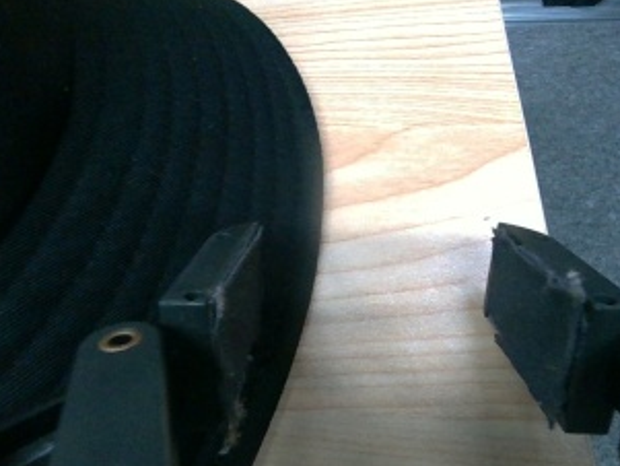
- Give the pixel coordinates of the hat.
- column 81, row 155
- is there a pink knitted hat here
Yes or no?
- no
